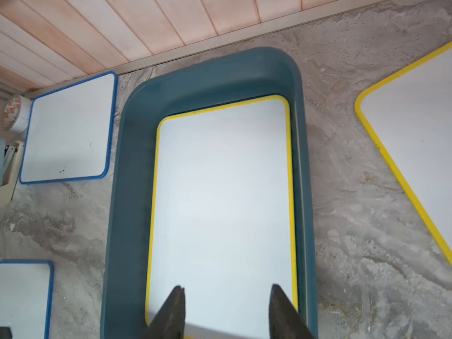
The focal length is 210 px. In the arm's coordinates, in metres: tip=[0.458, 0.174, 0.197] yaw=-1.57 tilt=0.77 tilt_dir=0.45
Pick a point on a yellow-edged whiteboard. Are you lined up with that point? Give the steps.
Yellow-edged whiteboard: at (222, 204)
Spot straight below the gripper: (229, 297)
Offset right in the picture ≈ -0.087 m
Offset up in the picture ≈ 0.060 m
Picture right, in the arm's axes = (cos(yaw), sin(yaw)) = (cos(-1.57), sin(-1.57)) = (0.001, -1.000)
Picture up, in the arm's axes = (-sin(yaw), cos(yaw)) = (1.000, 0.001)
Move = offset right · picture right + offset up · picture up = -0.087 · (0.001, -1.000) + 0.060 · (1.000, 0.001) = (0.060, 0.087) m
New position = tip + move = (0.458, 0.174) + (0.060, 0.087) = (0.518, 0.261) m
Length of the move = √(0.060² + 0.087²) = 0.106 m
Lined up (within 0.02 m)? 0.106 ≥ 0.02, so no
